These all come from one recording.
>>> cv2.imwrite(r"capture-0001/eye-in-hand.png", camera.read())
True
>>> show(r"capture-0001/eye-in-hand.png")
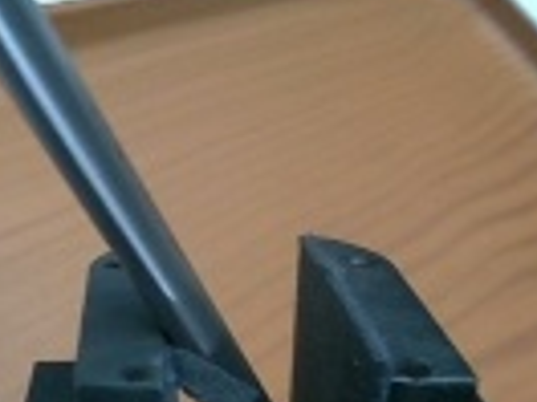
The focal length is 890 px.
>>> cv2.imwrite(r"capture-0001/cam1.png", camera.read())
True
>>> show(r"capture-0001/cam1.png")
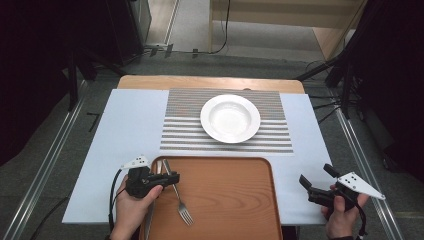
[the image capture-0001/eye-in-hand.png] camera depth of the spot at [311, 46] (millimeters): 273
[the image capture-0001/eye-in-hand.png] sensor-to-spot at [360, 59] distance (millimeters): 287
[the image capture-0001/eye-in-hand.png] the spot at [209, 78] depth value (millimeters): 231
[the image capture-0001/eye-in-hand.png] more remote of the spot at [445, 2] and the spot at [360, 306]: spot at [445, 2]
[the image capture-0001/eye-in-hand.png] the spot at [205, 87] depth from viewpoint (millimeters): 228
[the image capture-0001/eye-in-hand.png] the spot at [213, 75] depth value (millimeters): 233
